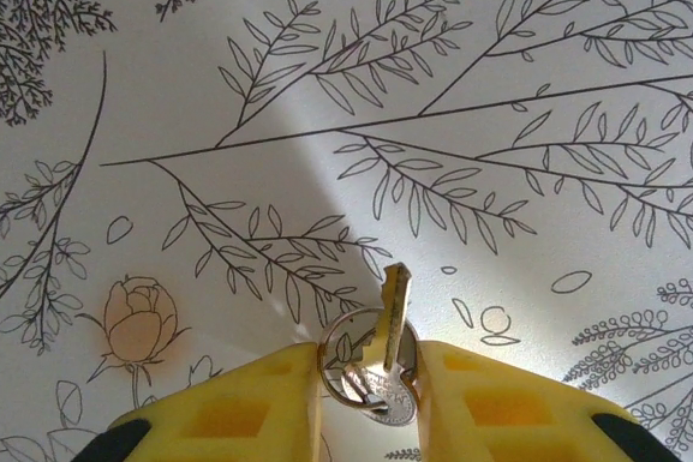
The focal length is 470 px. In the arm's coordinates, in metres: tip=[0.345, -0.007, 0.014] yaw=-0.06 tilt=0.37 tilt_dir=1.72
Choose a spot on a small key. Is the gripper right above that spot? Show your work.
Small key: pixel (378, 377)
Going straight down, the gripper lands at: (369, 363)
Gap right in the picture ≈ 0.002 m
Gap up in the picture ≈ -0.003 m
Picture right, in the arm's axes = (cos(yaw), sin(yaw)) = (cos(-0.06), sin(-0.06)) = (0.998, -0.060)
Picture up, in the arm's axes = (-sin(yaw), cos(yaw)) = (0.060, 0.998)
Move = gap right · picture right + gap up · picture up = 0.002 · (0.998, -0.060) + (-0.003) · (0.060, 0.998) = (0.002, -0.003) m
New position = tip + move = (0.345, -0.007) + (0.002, -0.003) = (0.347, -0.010) m
Distance to move = √(0.002² + (-0.003)²) = 0.004 m
Lined up (within 0.02 m)? 0.004 < 0.02, so yes
